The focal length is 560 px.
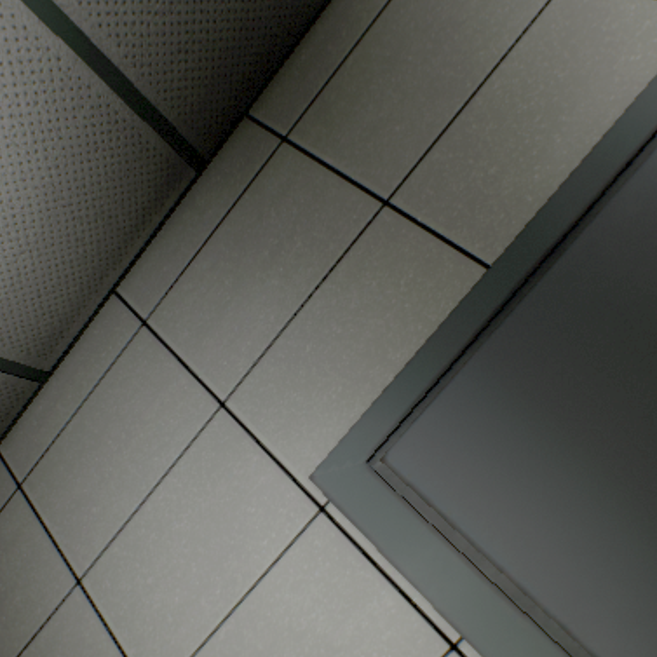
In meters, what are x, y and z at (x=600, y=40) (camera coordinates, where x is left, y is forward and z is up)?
(-0.73, 1.72, 0.76)

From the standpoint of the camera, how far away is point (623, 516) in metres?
1.28

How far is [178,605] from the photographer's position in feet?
5.30

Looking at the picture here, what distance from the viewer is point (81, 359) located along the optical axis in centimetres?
210

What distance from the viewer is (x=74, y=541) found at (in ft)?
6.03

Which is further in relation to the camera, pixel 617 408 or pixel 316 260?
pixel 316 260

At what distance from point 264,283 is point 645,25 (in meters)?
1.25

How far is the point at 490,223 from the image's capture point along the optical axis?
1658 millimetres

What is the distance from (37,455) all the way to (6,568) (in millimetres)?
440

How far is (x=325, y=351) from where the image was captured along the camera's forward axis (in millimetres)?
1718

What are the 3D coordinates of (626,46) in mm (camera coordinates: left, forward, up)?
(-784, 1685, 731)

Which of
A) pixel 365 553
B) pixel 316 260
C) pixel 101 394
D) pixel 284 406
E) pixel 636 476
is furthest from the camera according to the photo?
pixel 101 394

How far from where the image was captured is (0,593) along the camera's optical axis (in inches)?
74.3

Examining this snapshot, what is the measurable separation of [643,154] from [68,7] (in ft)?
5.01

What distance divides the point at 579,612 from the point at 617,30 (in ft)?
5.00

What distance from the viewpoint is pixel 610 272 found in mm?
1480

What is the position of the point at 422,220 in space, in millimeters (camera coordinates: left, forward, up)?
(-269, 1741, 302)

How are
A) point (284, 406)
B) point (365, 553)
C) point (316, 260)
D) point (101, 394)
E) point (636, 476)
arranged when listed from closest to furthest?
point (636, 476), point (365, 553), point (284, 406), point (316, 260), point (101, 394)

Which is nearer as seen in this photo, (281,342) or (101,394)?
(281,342)

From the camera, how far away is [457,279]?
1639 mm

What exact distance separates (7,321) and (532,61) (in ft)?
6.01

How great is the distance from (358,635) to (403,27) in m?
1.89

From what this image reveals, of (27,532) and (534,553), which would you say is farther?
(27,532)
